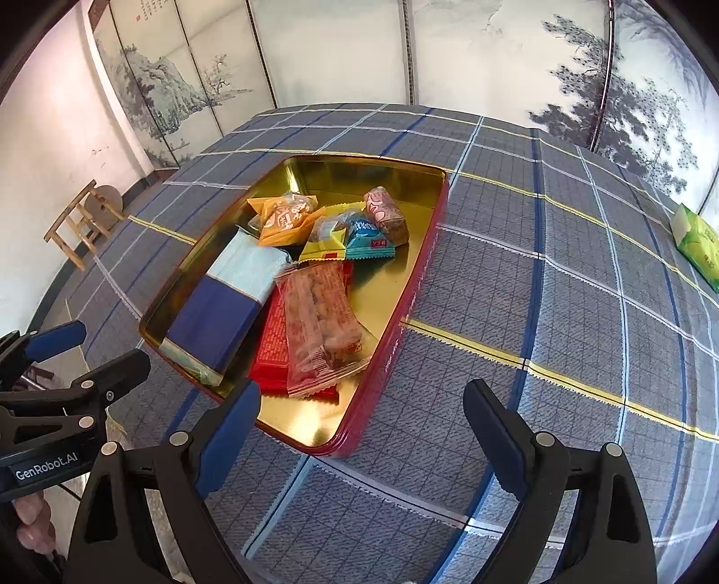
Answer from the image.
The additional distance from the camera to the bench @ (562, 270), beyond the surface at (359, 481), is 63 millimetres.
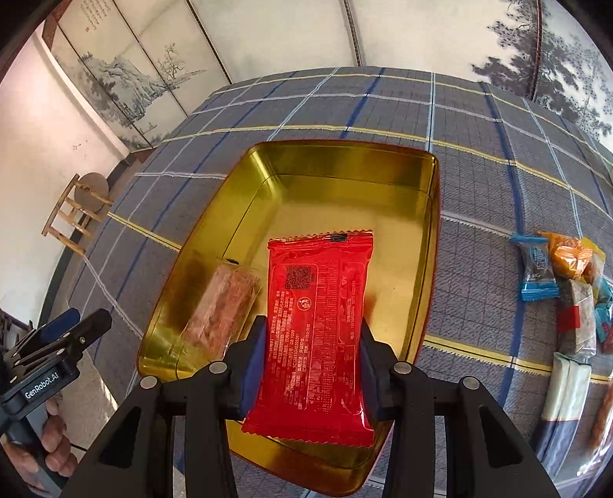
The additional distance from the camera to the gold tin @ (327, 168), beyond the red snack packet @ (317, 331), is 120 millimetres.
